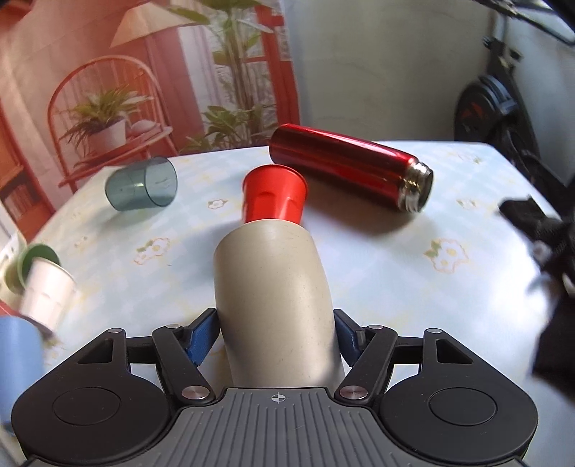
estimated 3D distance, the red cup at pixel (x=274, y=195) to the beige cup at pixel (x=274, y=287): 124 mm
the red bottle at pixel (x=344, y=163) distance from viewpoint: 264 mm
distant one of the red cup at pixel (x=274, y=195), the beige cup at pixel (x=274, y=287): the red cup
distance camera to pixel (x=379, y=258): 222 mm
pixel (x=393, y=155) depth estimate: 231 mm
pixel (x=172, y=365) depth: 68 mm
distance pixel (x=165, y=431) to the red bottle at pixel (x=344, y=163): 272 mm
pixel (x=414, y=276)–pixel (x=393, y=155) distance: 117 mm
